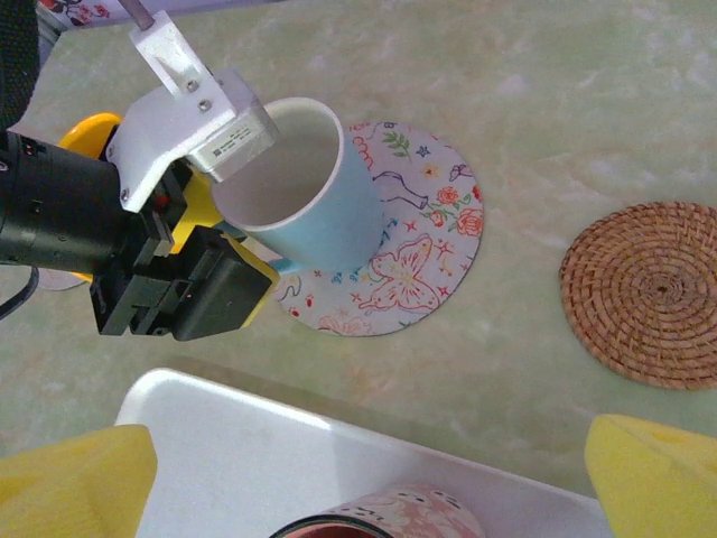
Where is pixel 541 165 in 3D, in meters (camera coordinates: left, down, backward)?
(-0.122, -0.071, -0.293)

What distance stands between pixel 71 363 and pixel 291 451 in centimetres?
24.3

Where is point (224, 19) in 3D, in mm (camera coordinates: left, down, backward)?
(153, -280, -484)

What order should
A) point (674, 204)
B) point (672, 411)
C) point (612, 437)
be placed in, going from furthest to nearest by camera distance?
1. point (674, 204)
2. point (672, 411)
3. point (612, 437)

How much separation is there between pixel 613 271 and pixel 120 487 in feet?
0.85

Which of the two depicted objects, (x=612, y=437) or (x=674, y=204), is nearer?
(x=612, y=437)

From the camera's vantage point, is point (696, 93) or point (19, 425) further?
point (19, 425)

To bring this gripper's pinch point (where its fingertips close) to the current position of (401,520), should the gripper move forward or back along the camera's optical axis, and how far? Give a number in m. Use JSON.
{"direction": "forward", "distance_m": 0.069}

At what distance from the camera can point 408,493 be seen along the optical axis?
0.21 m

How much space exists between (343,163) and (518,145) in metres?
0.15

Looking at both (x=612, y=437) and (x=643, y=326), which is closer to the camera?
(x=612, y=437)

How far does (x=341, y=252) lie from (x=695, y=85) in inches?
9.78

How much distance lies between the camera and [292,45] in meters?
0.43

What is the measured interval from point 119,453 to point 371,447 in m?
0.21

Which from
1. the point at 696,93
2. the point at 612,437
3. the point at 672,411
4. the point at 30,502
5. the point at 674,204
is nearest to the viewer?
the point at 30,502

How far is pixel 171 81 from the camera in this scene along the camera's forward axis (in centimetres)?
18.8

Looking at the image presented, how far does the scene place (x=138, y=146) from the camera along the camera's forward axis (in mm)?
194

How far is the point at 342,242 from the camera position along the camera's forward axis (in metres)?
0.26

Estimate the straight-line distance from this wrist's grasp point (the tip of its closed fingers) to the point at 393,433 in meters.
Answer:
0.19

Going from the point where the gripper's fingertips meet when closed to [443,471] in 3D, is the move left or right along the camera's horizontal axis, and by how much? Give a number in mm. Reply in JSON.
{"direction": "right", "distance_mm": 45}

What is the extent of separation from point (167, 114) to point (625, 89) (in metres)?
0.29

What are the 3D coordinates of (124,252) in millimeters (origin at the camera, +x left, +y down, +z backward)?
(108, -8, -198)

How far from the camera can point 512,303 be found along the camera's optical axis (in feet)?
0.89

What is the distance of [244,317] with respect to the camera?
246mm

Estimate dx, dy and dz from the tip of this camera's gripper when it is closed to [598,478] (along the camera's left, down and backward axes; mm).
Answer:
(-47, 7, 4)

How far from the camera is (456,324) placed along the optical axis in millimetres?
279

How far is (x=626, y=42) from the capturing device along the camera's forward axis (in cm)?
30.1
